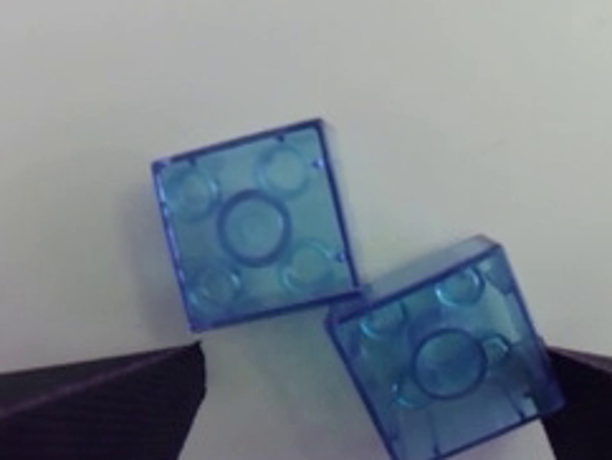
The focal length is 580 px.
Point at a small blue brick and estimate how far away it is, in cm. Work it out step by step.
Pixel: (436, 339)
Edge pixels: (356, 391), (526, 318)
Apparent size = sqrt((526 - 356)**2 + (391 - 318)**2) = 185 px
Actual size ~ 3.2 cm
Distance from the camera = focal length * actual size / apparent size = 580 * 3.2 / 185 = 10.0 cm
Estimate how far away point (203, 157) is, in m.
0.09
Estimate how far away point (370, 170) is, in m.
0.11
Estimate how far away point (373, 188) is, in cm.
11.2
